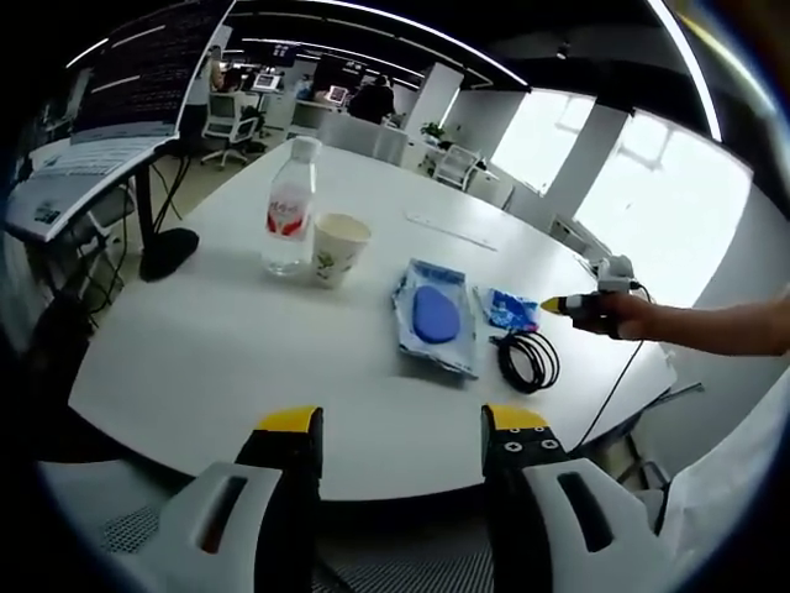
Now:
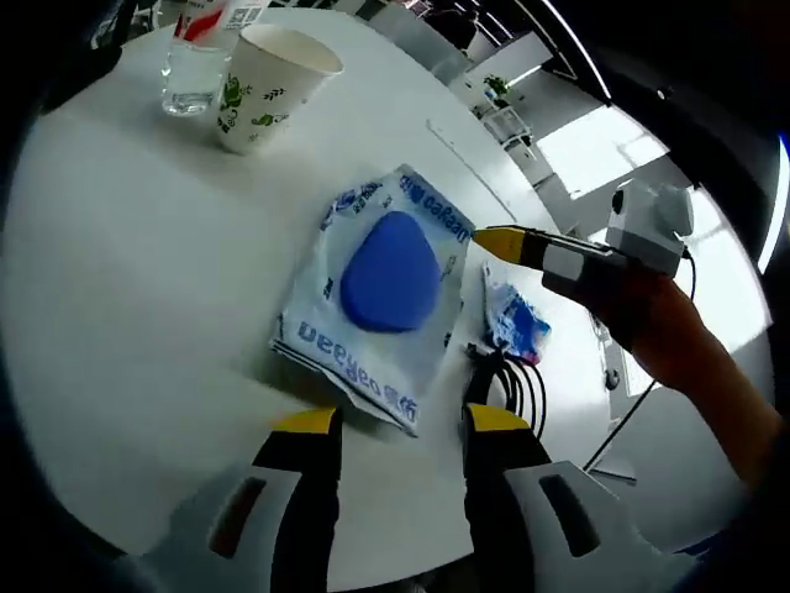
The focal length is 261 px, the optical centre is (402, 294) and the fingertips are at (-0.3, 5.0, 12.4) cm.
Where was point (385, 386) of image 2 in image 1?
[454, 361]
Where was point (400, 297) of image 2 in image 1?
[443, 324]
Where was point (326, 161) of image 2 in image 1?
[369, 272]
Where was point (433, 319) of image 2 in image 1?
[463, 329]
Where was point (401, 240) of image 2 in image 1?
[430, 299]
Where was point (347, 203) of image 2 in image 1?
[397, 293]
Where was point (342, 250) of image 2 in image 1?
[407, 315]
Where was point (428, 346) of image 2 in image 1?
[466, 341]
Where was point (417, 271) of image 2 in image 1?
[445, 310]
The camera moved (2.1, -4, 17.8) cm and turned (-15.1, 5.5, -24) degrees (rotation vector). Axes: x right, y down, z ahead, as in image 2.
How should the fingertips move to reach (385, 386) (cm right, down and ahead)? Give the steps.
Match in image 1: (454, 361)
Lens distortion: small
With the camera's turn undone = (454, 361) rotated by (15.1, -5.5, 24) degrees = (411, 302)
Disparity in y = 302 - 386 = -84 px
Pixels from centre = 302 - 294 = 8 px
Depth = (focal length * move down - pixels from centre * move ahead) / disparity = (261 * (-4) - 8 * 17.8) / (-84) = (-1044 - 142.4) / (-84) = -1186.4 / (-84) = 14.1 cm
Right of the camera: about -0.9 cm
Down from the camera: about 5.2 cm
From the fingertips = (right, down, depth) - fingertips = (-0.9, 5.2, 14.1) - (-0.3, 5.0, 12.4) = (-0.6, 0.2, 1.7) cm
Between the fingers? no
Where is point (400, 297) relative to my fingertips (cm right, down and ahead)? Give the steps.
Match in image 1: (443, 324)
Lens distortion: small
With the camera's turn undone = (443, 324) rotated by (15.1, -5.5, 24) degrees = (417, 266)
Disparity in y = 266 - 297 = -31 px
Pixels from centre = 266 - 294 = -28 px
Depth = (focal length * move down - pixels from centre * move ahead) / disparity = (261 * (-4) - (-28) * 17.8) / (-31) = (-1044 - (-498.4)) / (-31) = -545.6 / (-31) = 17.6 cm
Right of the camera = (x - centre x) * depth / focal length = (400 - 402) * 17.6 / 261 = -0.1 cm
Down from the camera = (y - centre y) * depth / focal length = (297 - 294) * 17.6 / 261 = 0.2 cm
From the fingertips = (right, down, depth) - fingertips = (-0.1, 0.2, 17.6) - (-0.3, 5.0, 12.4) = (0.2, -4.8, 5.2) cm
Between the fingers? no
